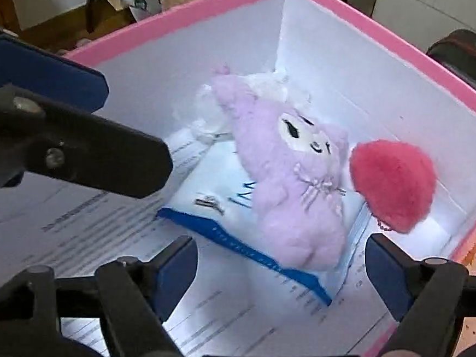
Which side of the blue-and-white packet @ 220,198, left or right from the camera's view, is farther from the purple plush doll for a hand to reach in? left
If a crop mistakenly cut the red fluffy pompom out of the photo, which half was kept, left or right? left
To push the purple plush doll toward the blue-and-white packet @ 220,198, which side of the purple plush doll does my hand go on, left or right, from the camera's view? right
